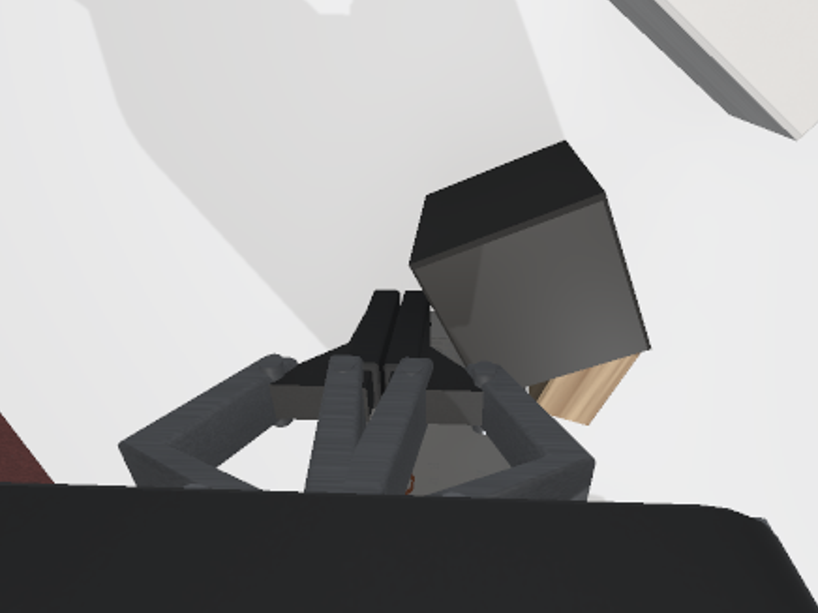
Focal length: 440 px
Along the approach direction, how far is pixel (x=77, y=149) past the fingertips?
Answer:
1.1 in
Calculate the gripper-frame translation, excluding approach, that aligns the gripper with the cube at (x=530, y=269).
Answer:
1.3 in right, 0.9 in up
How much reach is still needed along the approach axis to get level with pixel (x=725, y=130)?
Answer:
1.2 in
which direction should the robot hand go, and how much, to face pixel (x=725, y=130) straight on
Answer:
3.7 in right, 1.7 in up
Quick one: lateral offset from the jaws to pixel (x=77, y=149)?
Answer:
3.9 in left
up or down in the picture so the gripper points at pixel (x=77, y=149)
Answer:
Up
